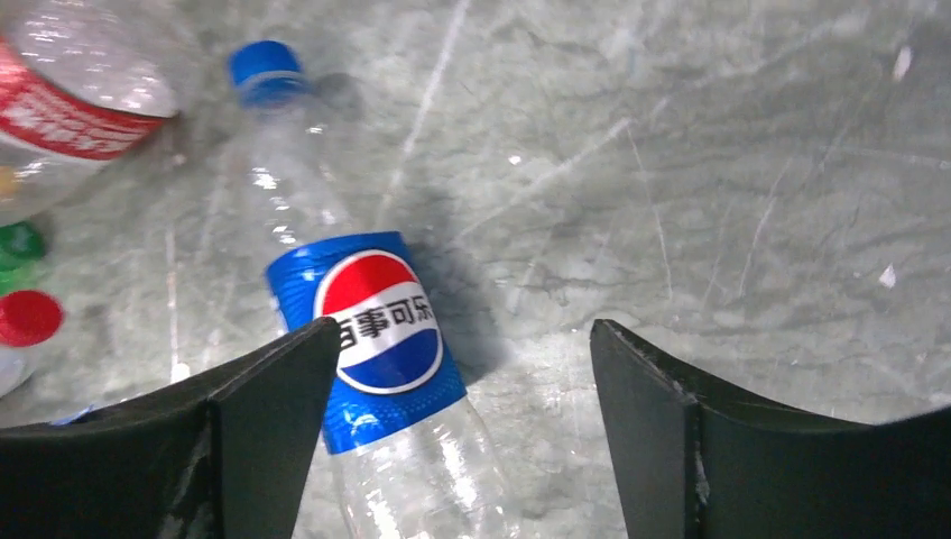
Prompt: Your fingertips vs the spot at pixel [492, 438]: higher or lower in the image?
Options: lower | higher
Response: higher

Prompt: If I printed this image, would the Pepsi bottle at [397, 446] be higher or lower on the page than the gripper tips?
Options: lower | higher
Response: lower

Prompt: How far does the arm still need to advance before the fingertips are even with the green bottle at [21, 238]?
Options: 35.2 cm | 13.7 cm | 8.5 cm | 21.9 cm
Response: 13.7 cm

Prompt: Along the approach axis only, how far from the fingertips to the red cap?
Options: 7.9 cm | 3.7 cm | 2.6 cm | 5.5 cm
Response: 7.9 cm

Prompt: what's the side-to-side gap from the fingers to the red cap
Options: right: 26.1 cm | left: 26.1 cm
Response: left: 26.1 cm

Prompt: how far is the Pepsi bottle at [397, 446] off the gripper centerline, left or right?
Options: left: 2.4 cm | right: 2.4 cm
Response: left: 2.4 cm

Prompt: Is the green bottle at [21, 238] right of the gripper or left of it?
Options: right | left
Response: left

